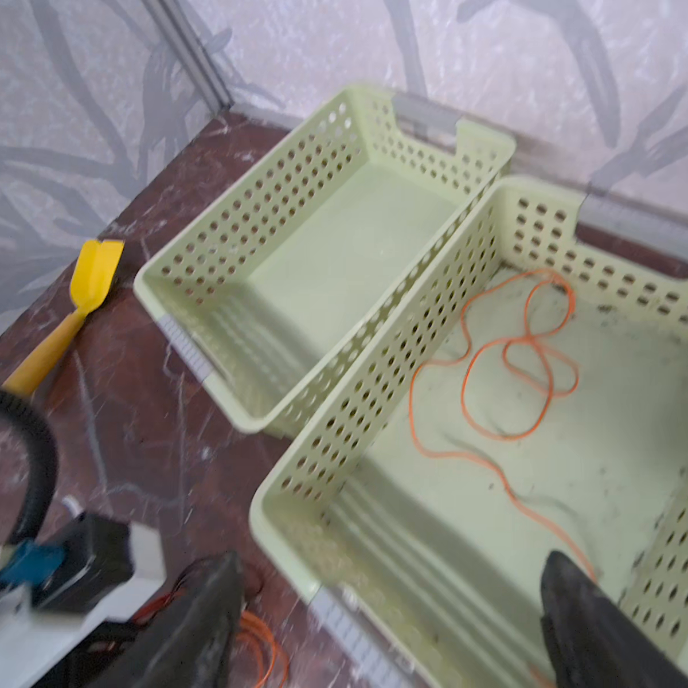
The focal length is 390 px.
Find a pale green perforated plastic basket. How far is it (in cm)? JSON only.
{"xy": [269, 292], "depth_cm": 41.2}
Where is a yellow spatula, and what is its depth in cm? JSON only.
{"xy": [101, 254], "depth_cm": 48.3}
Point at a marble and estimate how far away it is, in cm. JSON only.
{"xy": [158, 464], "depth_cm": 36.1}
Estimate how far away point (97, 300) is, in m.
0.466
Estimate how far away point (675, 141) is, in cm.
30.9
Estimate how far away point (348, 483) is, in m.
0.307
